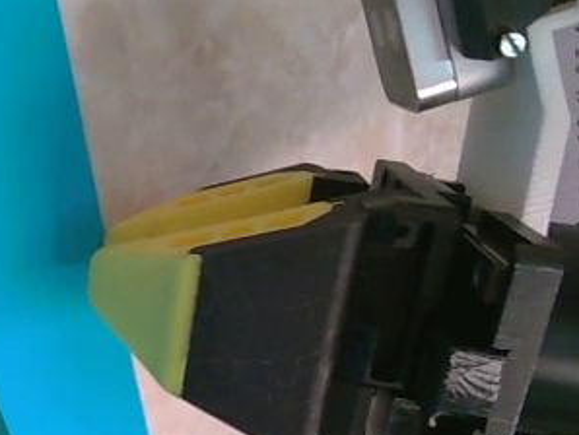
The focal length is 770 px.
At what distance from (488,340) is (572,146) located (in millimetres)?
619

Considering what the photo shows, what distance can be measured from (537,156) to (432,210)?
0.030m

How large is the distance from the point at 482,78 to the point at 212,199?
0.063m

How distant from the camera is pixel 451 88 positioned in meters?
0.168

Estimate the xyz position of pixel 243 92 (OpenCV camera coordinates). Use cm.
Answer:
(-1.8, -4.7, 29.2)

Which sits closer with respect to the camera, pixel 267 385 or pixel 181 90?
pixel 267 385

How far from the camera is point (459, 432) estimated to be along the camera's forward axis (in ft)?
0.529

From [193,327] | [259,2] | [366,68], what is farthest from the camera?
[366,68]

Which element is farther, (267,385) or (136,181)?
(136,181)

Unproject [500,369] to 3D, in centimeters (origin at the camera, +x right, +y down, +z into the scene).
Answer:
(4.0, 2.9, 15.3)

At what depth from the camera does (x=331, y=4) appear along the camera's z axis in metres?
0.361

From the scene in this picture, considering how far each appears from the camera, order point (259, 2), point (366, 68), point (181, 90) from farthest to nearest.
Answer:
point (366, 68), point (259, 2), point (181, 90)

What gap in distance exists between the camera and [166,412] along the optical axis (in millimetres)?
245

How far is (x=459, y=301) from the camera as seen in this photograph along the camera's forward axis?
161mm

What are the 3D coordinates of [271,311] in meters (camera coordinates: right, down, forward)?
(-0.004, 0.019, 0.156)

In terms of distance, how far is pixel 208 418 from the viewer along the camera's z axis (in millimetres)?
267

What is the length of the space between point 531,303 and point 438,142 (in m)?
0.358

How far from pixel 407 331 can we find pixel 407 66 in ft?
0.179

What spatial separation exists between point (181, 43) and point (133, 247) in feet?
0.380

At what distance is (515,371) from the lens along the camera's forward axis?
0.505 feet

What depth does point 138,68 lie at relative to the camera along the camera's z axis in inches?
9.29

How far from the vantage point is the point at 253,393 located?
0.525 feet

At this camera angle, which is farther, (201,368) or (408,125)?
(408,125)
